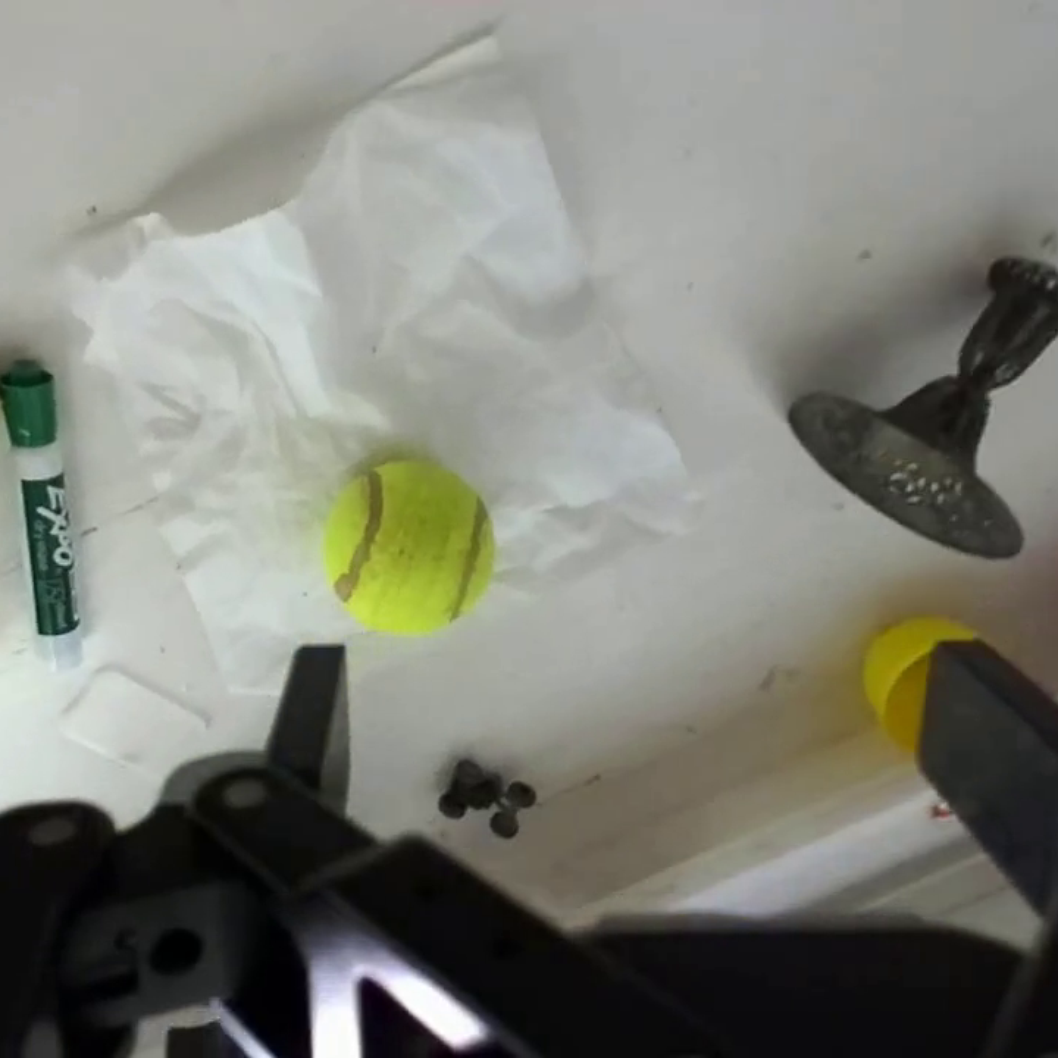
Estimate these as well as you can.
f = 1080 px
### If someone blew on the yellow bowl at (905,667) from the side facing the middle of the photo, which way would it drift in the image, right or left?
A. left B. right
B

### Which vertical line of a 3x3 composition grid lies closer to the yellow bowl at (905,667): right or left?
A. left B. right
B

